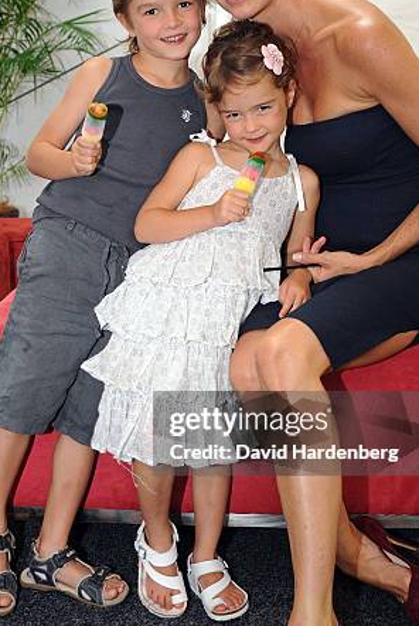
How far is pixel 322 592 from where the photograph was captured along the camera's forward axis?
1.46 meters

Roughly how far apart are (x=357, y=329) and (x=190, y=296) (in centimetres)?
31

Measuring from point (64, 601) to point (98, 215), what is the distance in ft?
2.45

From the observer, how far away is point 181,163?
5.88 feet

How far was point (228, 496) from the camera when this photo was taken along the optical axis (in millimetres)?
1912

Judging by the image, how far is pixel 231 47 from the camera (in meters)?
1.75

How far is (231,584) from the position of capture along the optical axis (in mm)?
1797

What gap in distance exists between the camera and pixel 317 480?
4.84 feet

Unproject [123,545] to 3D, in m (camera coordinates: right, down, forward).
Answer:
(-0.18, 0.50, 2.02)

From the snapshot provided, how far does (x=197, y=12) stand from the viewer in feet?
6.12

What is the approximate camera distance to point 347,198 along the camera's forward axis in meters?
1.86

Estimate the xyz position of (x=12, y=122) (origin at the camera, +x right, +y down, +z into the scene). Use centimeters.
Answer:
(-87, -84, 414)

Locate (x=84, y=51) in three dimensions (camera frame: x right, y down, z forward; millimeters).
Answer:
(-500, -1042, 3726)

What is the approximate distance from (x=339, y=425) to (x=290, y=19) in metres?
0.82

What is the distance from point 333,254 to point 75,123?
0.58m

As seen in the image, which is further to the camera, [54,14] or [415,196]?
[54,14]

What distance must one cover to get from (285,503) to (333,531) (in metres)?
0.09

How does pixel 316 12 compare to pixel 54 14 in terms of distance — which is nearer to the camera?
pixel 316 12

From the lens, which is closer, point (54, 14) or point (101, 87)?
point (101, 87)

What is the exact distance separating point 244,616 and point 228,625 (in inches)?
1.6

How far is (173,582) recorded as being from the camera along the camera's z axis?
177 cm
